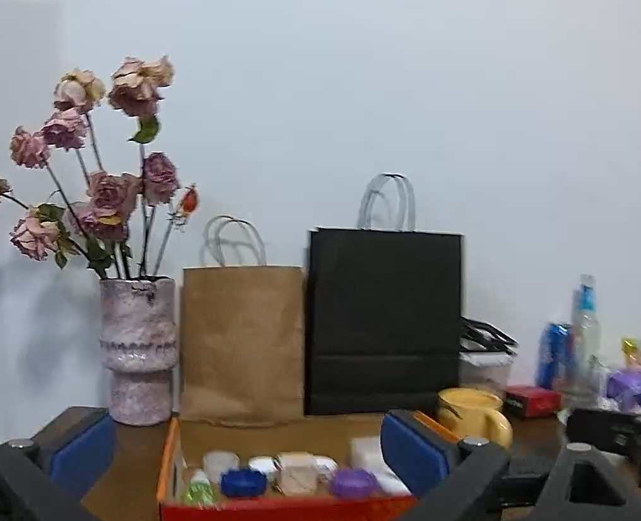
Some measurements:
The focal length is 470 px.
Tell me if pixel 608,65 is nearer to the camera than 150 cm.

yes

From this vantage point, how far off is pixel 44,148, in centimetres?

63.0 cm

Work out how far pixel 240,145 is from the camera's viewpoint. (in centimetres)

83.2 cm

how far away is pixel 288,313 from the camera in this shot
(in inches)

30.6 in

